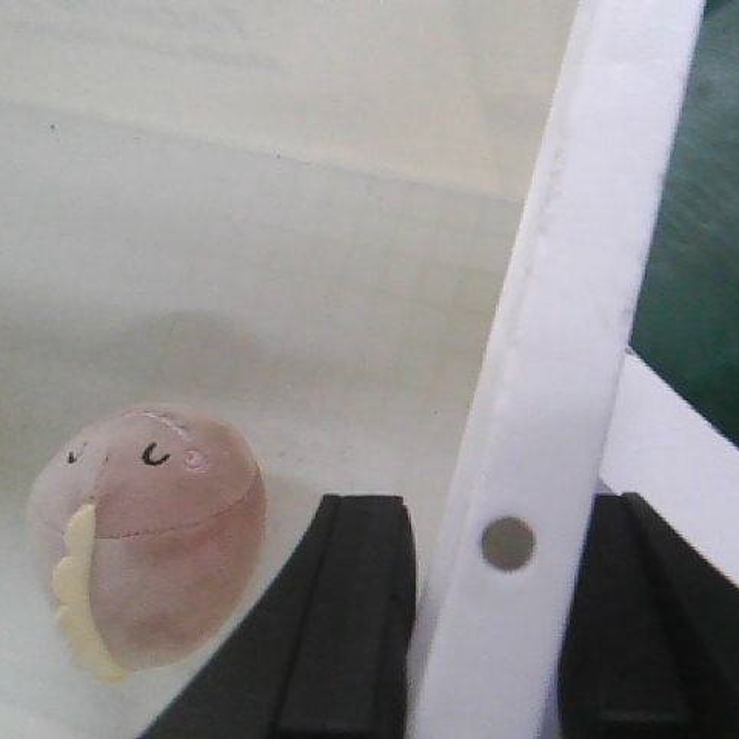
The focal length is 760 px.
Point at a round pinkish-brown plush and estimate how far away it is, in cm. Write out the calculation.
Location: (148, 531)
Edges: (105, 419), (199, 642)
Apparent span = sqrt((199 - 105)**2 + (642 - 419)**2) = 242 px
True span ~ 8.4 cm
Distance from the camera = focal length * true span / apparent span = 760 * 8.4 / 242 = 26.4 cm
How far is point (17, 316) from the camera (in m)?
0.367
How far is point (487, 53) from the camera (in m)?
0.225
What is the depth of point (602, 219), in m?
0.092
